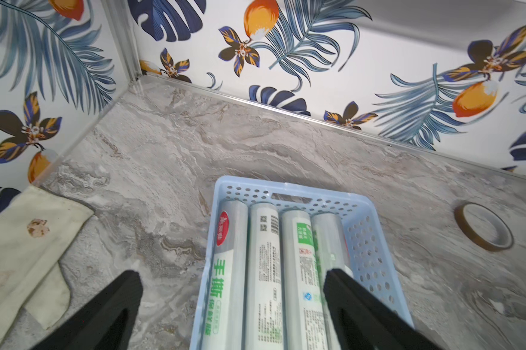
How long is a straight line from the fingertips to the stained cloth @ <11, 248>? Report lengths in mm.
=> approximately 394 millimeters
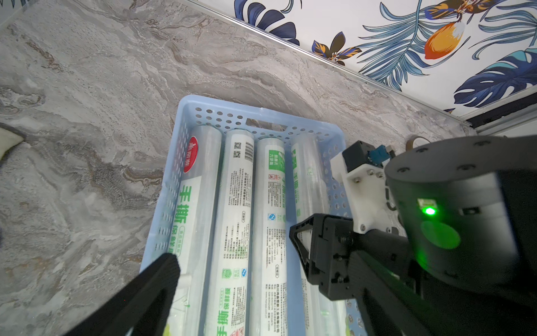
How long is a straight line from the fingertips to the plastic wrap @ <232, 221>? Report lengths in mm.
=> approximately 153 millimeters
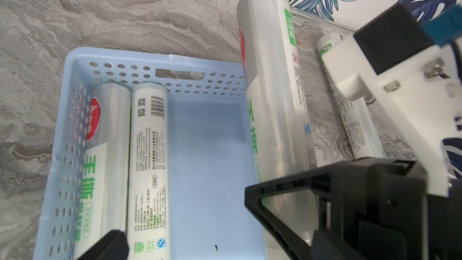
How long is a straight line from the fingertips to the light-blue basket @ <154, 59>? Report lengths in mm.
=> approximately 214 millimeters
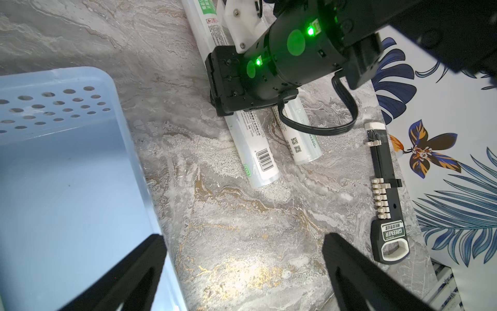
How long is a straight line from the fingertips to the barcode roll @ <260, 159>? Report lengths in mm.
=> approximately 159 millimeters
